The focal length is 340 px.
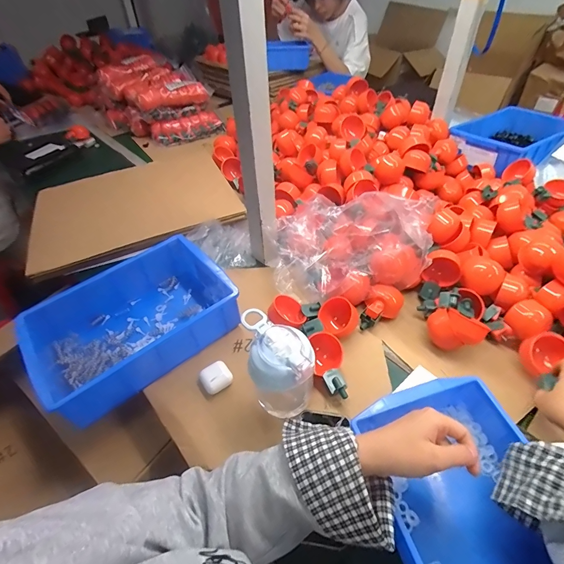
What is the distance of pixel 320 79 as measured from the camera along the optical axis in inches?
54.29

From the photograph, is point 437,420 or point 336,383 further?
point 336,383

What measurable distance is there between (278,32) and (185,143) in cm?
87.5

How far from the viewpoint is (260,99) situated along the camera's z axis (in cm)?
49.5

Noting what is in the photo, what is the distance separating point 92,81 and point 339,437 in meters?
2.186

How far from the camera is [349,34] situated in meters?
1.453

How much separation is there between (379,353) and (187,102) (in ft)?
3.584

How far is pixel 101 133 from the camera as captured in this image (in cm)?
122.1

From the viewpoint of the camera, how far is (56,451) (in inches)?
30.16

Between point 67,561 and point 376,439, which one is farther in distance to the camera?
point 376,439

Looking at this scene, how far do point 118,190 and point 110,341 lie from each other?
63.3 centimetres

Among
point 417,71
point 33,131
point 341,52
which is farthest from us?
point 417,71

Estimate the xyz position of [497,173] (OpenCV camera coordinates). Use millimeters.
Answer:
(535, -270, 837)

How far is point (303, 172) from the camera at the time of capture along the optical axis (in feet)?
2.626

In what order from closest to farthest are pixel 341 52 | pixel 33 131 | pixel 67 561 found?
pixel 67 561 < pixel 33 131 < pixel 341 52

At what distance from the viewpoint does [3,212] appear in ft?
4.133

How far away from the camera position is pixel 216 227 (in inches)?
28.76

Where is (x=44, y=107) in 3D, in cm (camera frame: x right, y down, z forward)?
(-98.7, -72.7, 140.3)

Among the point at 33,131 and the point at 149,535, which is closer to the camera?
the point at 149,535

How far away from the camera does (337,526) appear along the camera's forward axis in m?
0.315

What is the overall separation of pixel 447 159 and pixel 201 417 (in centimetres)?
81.9

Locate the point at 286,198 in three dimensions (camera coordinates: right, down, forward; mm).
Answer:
(9, -185, 748)

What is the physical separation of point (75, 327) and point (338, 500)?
0.517m
